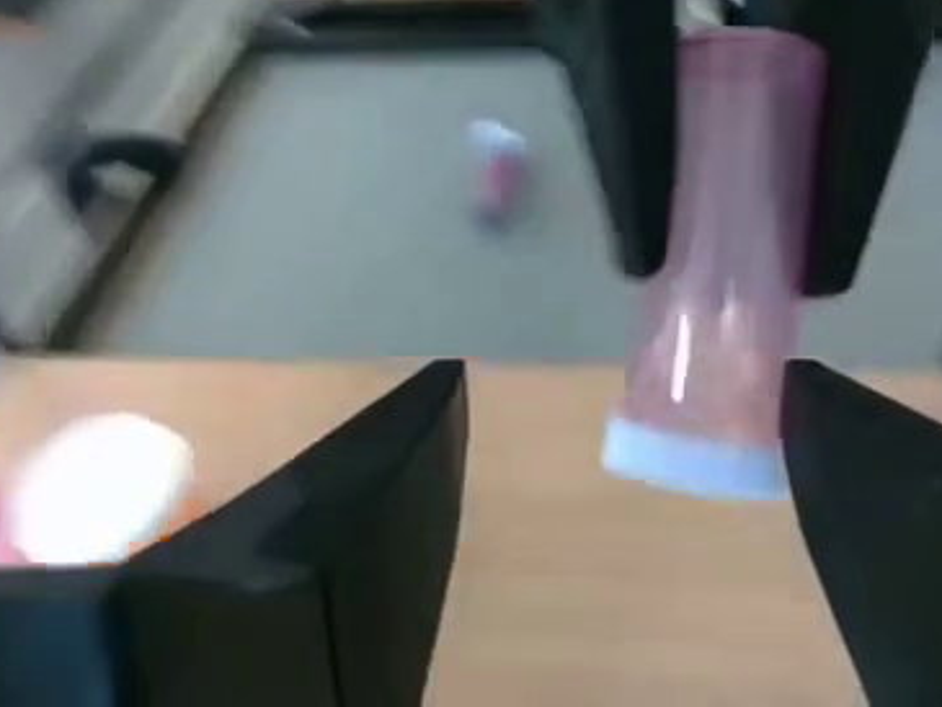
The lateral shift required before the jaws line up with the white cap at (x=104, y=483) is 13.5 cm to the left.
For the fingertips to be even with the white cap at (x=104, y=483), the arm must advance 9.9 cm.
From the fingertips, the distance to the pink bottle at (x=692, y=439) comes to 1.0 cm.
